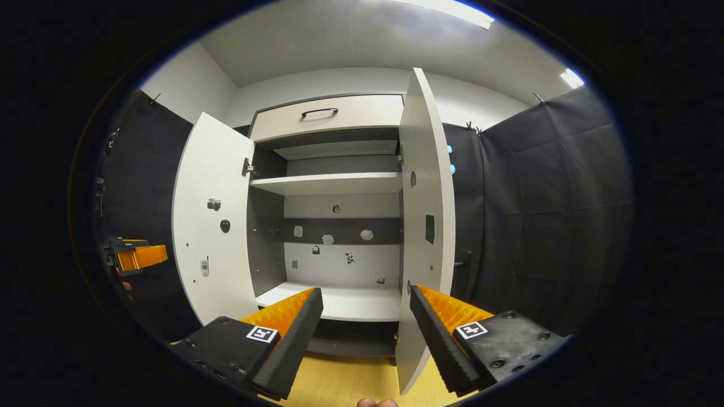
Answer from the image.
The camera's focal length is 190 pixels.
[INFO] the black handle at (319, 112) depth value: 19.2 inches
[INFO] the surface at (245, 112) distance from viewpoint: 42.4 inches
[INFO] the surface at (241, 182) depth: 18.5 inches
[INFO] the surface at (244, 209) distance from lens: 19.2 inches
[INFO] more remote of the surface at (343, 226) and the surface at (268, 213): the surface at (343, 226)
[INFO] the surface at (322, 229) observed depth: 29.9 inches
